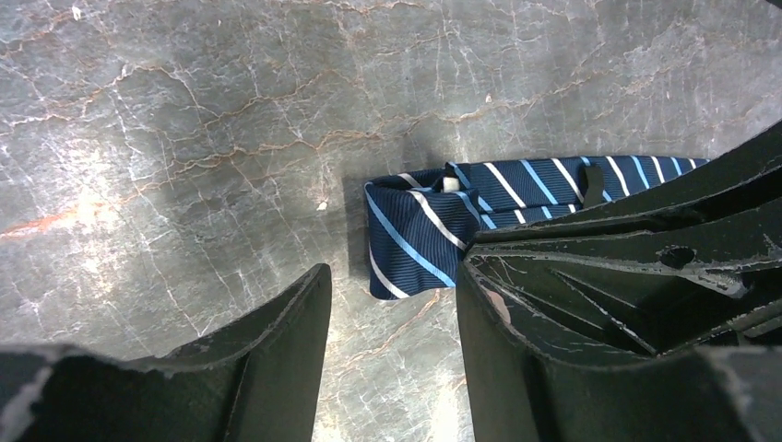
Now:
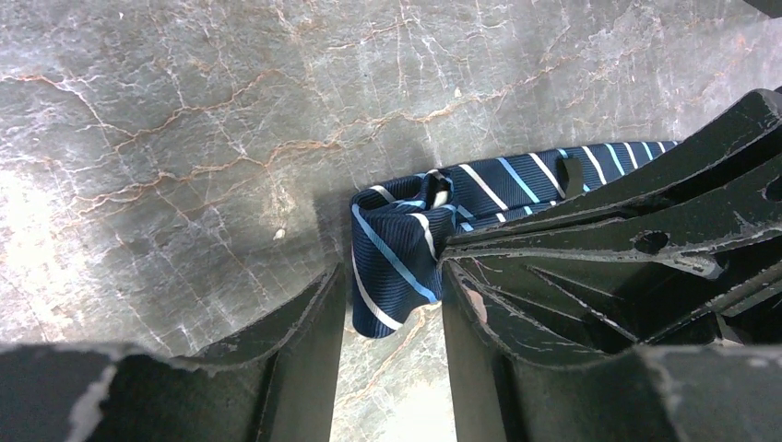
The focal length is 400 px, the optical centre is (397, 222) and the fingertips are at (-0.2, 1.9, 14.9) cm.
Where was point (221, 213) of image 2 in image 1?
[278, 184]
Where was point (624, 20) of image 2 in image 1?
[664, 38]
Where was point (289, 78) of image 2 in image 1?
[342, 78]
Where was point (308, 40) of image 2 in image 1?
[361, 47]
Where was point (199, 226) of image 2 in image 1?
[260, 192]
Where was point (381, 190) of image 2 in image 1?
[407, 177]
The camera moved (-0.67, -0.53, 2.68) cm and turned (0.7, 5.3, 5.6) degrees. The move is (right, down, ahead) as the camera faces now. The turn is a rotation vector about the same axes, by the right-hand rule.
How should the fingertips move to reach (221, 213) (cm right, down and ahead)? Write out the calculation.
Same point in image 1: (278, 184)
Lens distortion: small
Without the rotation = (278, 184) rotated by (-0.7, -5.3, -5.6) degrees = (234, 202)
Shift in x = 234 - 221 = 13 px
Pixels from centre = 234 - 397 = -163 px
Depth = (focal length · move right - pixels from centre · move ahead) / shift = (400 · (-0.67) - (-163) · 2.68) / 13 = (-268 - (-436.84)) / 13 = 168.84 / 13 = 13.0 cm
Right of the camera = (x - centre x) · depth / focal length = (221 - 397) · 13.0 / 400 = -5.7 cm
Down from the camera = (y - centre y) · depth / focal length = (213 - 222) · 13.0 / 400 = -0.3 cm
Offset = (right, down, depth) - fingertips = (-5.7, -0.3, 13.0) - (-0.2, 1.9, 14.9) = (-5.5, -2.2, -1.9) cm
Would closing now pinch that exact spot? no
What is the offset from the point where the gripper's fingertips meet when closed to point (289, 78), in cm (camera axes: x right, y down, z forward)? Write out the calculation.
Same point in image 1: (342, 78)
Lens distortion: small, but the shift is too small to rely on once the turn is undone
Estimated depth ≈ 14.4 cm
Right of the camera = (x - centre x) · depth / focal length = (289 - 397) · 14.4 / 400 = -3.9 cm
Down from the camera = (y - centre y) · depth / focal length = (78 - 222) · 14.4 / 400 = -5.2 cm
Offset = (right, down, depth) - fingertips = (-3.9, -5.2, 14.4) - (-0.2, 1.9, 14.9) = (-3.7, -7.1, -0.5) cm
Would closing now pinch that exact spot? no
